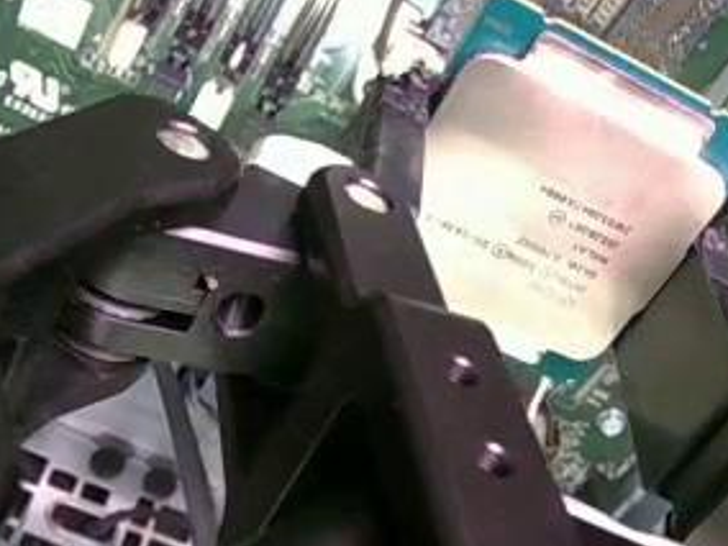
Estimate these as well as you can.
The range from the camera to pixel 539,147 is 13.9 centimetres.
Pixel 583,344 sits deeper in the scene than pixel 96,273, by 5.5 centimetres.
The estimated distance from pixel 583,344 to pixel 524,311 is 1.2 centimetres.
Looking at pixel 706,180 and pixel 301,439, the one further back is pixel 706,180.
The distance from the camera to pixel 493,85 comes out to 13.5 centimetres.
